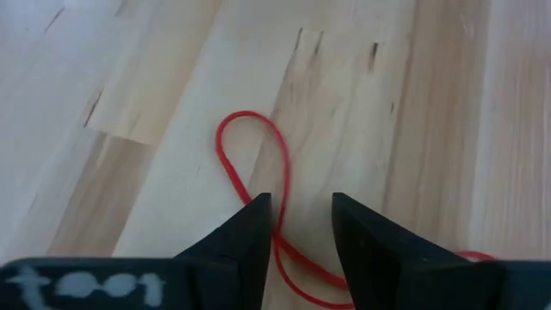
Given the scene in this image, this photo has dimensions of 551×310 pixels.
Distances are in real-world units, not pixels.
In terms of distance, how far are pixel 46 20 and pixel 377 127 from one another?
185mm

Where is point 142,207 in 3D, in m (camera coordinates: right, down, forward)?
(-0.057, 0.021, 0.118)

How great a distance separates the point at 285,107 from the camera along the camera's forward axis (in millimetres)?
127

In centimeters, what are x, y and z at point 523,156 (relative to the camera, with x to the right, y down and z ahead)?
(10.1, -0.1, 11.3)

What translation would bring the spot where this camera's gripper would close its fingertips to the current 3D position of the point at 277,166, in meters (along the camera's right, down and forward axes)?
(-0.010, -0.015, 0.010)

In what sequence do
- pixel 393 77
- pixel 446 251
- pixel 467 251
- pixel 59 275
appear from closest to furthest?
pixel 59 275, pixel 446 251, pixel 467 251, pixel 393 77

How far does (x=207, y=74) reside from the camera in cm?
13.5

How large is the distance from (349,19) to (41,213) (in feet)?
0.553

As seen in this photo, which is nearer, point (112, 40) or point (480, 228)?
point (480, 228)

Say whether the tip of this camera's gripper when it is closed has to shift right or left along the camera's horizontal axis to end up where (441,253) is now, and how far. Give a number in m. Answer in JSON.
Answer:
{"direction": "right", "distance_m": 0.027}

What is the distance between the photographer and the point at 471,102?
0.122 meters

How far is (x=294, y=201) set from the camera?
0.114 metres

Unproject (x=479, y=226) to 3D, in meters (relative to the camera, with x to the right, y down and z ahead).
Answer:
(0.078, 0.027, 0.106)

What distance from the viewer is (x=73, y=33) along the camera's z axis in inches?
5.85

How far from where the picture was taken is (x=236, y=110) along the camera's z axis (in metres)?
0.128

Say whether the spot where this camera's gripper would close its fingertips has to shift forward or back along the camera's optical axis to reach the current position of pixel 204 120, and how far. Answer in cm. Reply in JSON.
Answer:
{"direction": "forward", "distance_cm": 1.8}

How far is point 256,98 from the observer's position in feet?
0.425

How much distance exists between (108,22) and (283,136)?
11.6 centimetres

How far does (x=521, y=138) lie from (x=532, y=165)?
1.2 cm

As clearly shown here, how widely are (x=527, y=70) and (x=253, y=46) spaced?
0.415ft

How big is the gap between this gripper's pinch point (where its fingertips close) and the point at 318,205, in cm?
0.8

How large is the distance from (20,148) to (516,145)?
0.725 ft

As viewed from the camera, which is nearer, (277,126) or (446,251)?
(446,251)

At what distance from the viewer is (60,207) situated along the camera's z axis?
0.120 m

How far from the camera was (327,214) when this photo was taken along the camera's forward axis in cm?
11.2

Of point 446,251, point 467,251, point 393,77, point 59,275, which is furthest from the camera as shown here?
point 393,77
